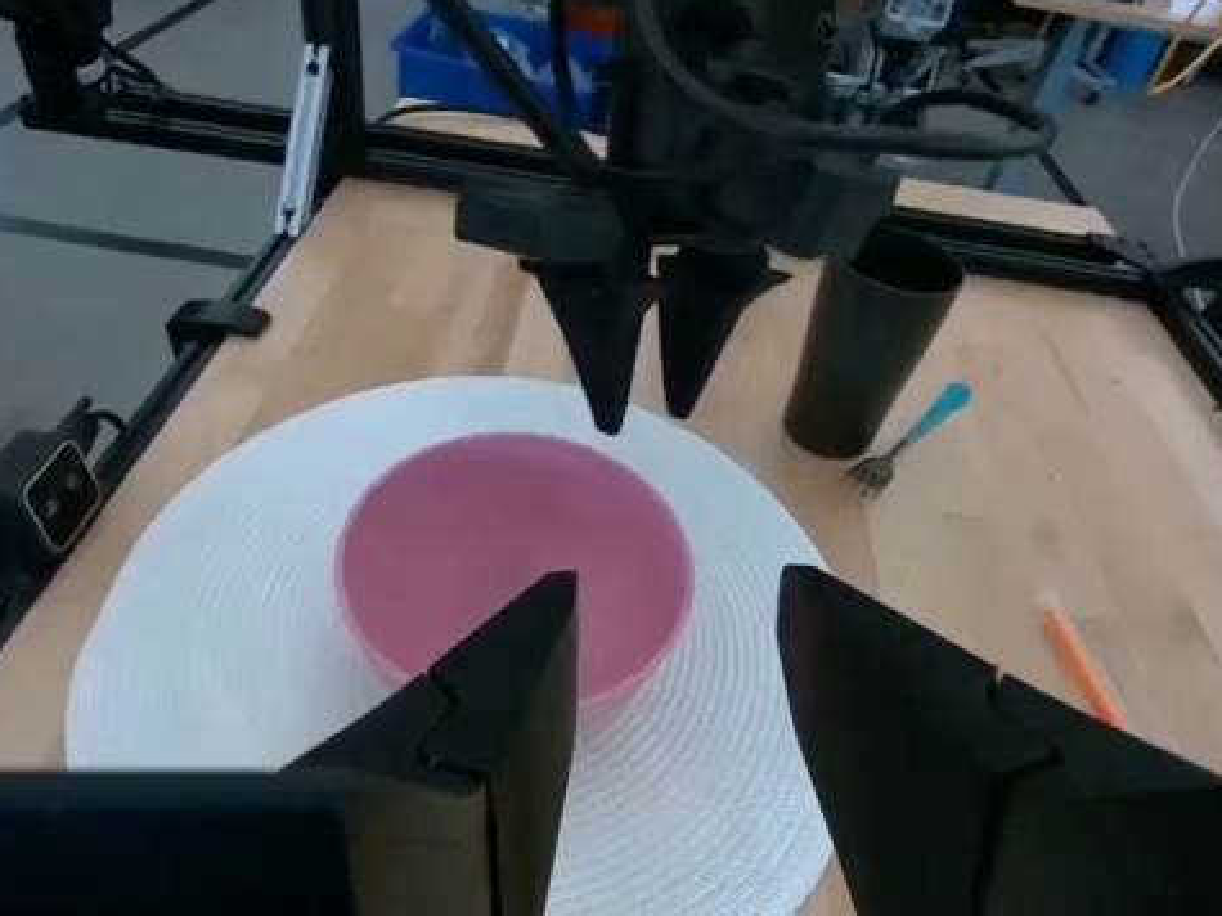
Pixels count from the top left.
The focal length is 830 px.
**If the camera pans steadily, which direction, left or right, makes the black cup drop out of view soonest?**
left

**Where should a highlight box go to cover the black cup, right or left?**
right

